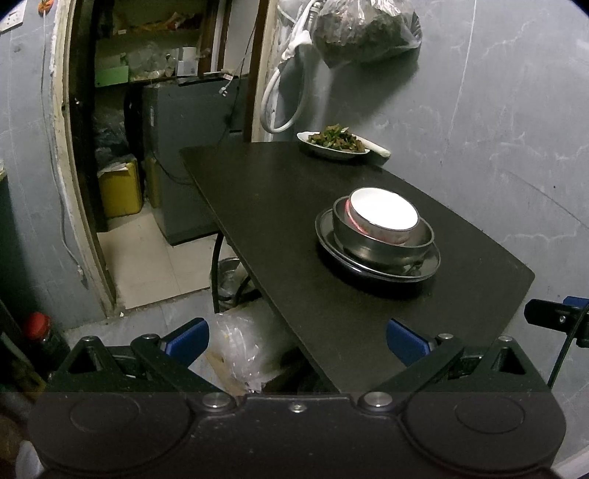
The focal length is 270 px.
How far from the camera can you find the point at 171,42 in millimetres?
1383

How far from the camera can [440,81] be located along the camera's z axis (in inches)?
18.48

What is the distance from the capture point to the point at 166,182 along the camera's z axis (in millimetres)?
1212

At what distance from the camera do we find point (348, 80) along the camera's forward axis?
0.697 m

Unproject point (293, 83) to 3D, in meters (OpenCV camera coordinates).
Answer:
(-0.027, -0.583, 0.824)

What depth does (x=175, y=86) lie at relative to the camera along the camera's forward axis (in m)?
0.933

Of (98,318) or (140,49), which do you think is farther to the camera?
(140,49)

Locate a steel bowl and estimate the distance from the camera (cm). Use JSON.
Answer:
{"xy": [379, 244], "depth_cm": 26.9}

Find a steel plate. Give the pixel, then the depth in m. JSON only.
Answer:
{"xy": [427, 263], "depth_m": 0.307}

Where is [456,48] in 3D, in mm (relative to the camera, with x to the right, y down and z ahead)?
(339, -447, 402)

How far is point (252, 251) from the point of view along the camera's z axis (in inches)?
12.65

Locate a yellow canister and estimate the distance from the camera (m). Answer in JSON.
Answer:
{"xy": [119, 187], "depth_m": 1.438}

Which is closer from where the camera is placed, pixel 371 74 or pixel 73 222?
pixel 371 74

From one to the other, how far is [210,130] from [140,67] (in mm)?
1044

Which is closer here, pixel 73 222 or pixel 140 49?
pixel 73 222

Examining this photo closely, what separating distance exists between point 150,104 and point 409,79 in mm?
1132

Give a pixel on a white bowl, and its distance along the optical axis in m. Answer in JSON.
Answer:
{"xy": [383, 212], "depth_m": 0.296}

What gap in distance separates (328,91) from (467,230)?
61.5 centimetres

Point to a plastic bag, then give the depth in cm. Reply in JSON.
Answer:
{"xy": [236, 349], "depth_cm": 63.3}

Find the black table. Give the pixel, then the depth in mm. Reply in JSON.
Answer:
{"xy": [286, 206], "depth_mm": 423}

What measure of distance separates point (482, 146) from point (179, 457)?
2.038 feet

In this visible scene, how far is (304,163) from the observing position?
23.85 inches

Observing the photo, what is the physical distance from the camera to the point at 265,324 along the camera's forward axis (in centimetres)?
66.7
